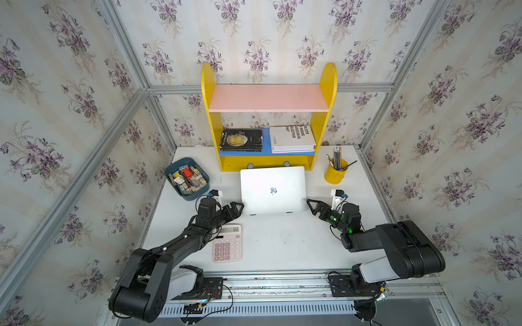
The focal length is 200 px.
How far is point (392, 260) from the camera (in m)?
0.47
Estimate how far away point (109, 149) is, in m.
0.70
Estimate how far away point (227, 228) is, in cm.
86.9
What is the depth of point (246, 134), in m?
1.06
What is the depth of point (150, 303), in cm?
40.0
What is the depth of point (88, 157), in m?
0.65
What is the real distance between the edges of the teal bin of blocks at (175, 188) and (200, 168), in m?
0.16
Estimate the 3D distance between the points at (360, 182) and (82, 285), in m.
1.22
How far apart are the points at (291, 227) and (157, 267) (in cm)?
60.5
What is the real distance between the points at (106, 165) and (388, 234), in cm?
94.0
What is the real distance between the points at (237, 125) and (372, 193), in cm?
82.3
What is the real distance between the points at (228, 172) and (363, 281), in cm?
76.8
